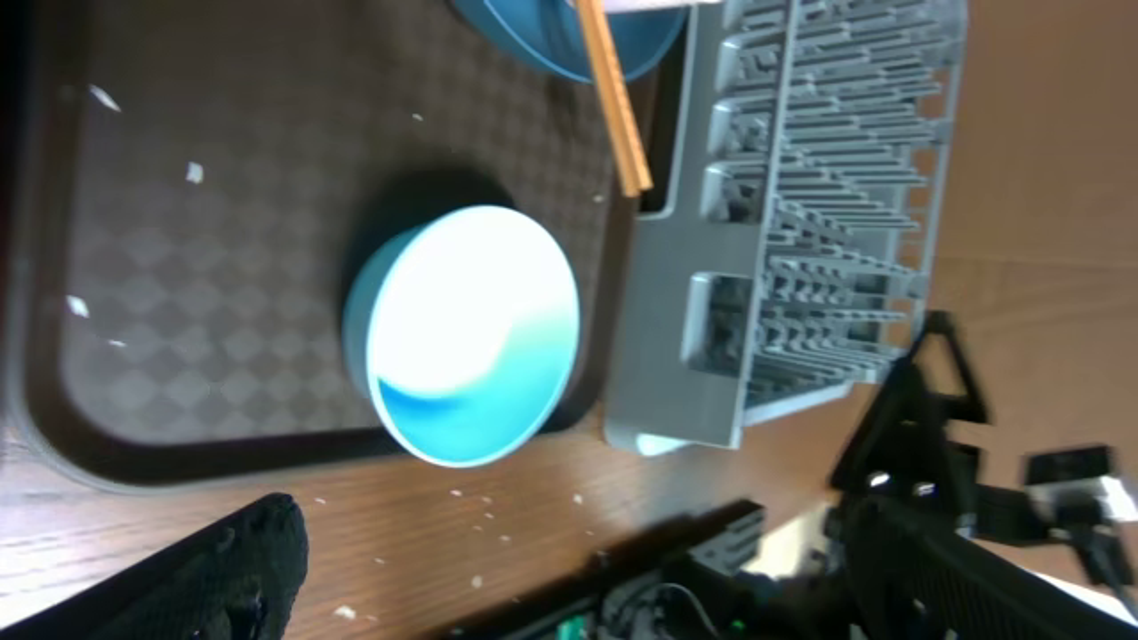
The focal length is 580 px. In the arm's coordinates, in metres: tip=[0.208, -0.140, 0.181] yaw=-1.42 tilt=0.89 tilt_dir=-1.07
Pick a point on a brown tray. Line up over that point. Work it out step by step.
Brown tray: at (180, 384)
Where the gripper would land: (190, 345)
Offset right in the image ≈ -0.004 m
Offset up in the image ≈ -0.015 m
Image right, in the arm's axes = (cos(yaw), sin(yaw)) = (cos(-1.42), sin(-1.42)) = (0.150, -0.989)
Image up, in the arm's axes = (-sin(yaw), cos(yaw)) = (0.989, 0.150)
Move = offset right × image right + offset up × image up = -0.004 × (0.150, -0.989) + (-0.015) × (0.989, 0.150) = (-0.015, 0.002) m
Goal = tip + move = (0.208, -0.140) + (-0.015, 0.002) = (0.193, -0.138) m
Distance to move = √((-0.015)² + 0.002²) = 0.015 m
Already lined up (within 0.02 m)? 0.015 < 0.02, so yes
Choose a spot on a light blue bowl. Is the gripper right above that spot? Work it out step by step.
Light blue bowl: at (464, 411)
Where the gripper would land: (190, 345)
Offset right in the image ≈ 0.116 m
Offset up in the image ≈ -0.052 m
Image right, in the arm's axes = (cos(yaw), sin(yaw)) = (cos(-1.42), sin(-1.42)) = (0.150, -0.989)
Image up, in the arm's axes = (-sin(yaw), cos(yaw)) = (0.989, 0.150)
Move = offset right × image right + offset up × image up = 0.116 × (0.150, -0.989) + (-0.052) × (0.989, 0.150) = (-0.034, -0.123) m
Goal = tip + move = (0.208, -0.140) + (-0.034, -0.123) = (0.174, -0.263) m
Distance to move = √((-0.034)² + (-0.123)²) = 0.128 m
Lined up (within 0.02 m)? 0.128 ≥ 0.02, so no
